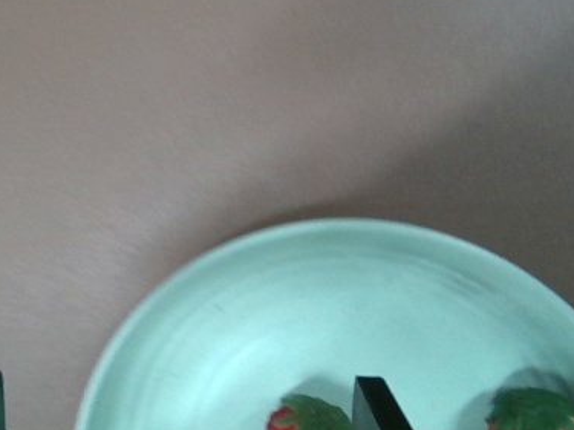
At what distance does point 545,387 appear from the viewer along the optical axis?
8.54 inches

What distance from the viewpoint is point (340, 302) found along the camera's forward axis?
0.724ft

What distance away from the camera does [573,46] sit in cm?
21.5

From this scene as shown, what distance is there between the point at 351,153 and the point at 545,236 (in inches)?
2.92

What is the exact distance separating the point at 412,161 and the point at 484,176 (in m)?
0.026

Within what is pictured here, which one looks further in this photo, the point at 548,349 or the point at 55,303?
the point at 55,303

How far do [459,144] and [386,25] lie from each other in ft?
0.165

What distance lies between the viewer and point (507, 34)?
215mm

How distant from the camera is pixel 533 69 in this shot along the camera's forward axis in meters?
0.216

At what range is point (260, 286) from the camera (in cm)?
21.8

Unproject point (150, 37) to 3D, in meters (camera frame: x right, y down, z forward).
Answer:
(-0.052, -0.068, 0.220)

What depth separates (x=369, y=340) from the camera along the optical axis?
0.223 m

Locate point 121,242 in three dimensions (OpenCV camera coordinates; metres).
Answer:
(-0.065, 0.011, 0.229)

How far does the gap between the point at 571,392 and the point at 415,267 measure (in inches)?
2.61

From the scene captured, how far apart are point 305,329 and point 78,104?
0.403 ft

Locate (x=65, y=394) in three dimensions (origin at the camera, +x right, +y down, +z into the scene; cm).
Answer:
(-9.1, 7.3, 23.7)

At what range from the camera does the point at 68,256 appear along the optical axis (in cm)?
23.1

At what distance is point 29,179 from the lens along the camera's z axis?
8.98 inches

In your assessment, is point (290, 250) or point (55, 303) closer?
point (290, 250)

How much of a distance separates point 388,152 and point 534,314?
73 millimetres
